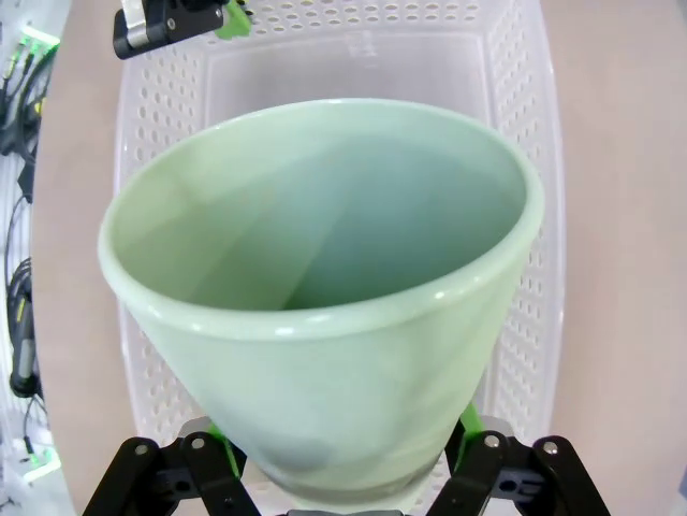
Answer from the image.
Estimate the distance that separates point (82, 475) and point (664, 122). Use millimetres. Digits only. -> 595
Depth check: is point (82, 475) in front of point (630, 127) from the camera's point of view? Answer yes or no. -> no
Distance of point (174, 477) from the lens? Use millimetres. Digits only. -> 86
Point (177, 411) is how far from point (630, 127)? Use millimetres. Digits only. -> 348
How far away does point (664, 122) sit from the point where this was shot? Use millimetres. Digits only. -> 192
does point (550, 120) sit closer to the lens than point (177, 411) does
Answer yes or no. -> yes
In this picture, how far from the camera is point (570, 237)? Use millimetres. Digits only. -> 211
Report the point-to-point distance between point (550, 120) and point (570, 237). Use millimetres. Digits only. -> 100
